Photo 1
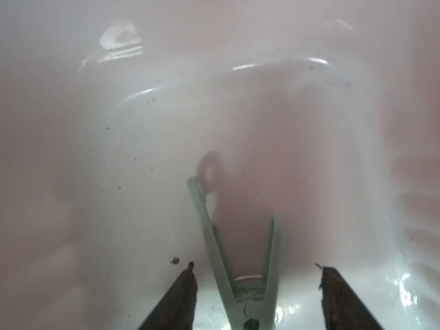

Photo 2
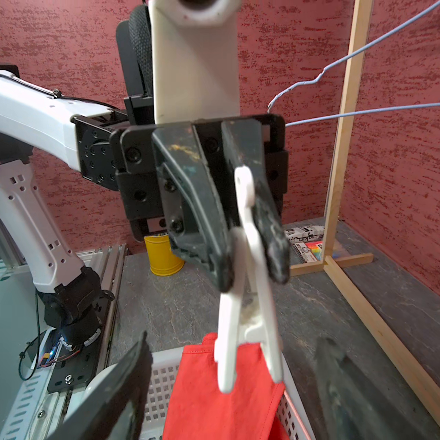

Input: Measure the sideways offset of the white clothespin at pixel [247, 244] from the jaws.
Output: Right by 5 mm
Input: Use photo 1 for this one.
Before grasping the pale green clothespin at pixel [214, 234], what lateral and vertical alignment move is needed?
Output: Left by 19 mm, up by 8 mm
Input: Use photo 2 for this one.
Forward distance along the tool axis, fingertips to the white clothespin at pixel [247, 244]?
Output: 7 mm
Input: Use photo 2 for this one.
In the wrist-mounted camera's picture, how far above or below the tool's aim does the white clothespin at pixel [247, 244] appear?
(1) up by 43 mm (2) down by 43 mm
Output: 1
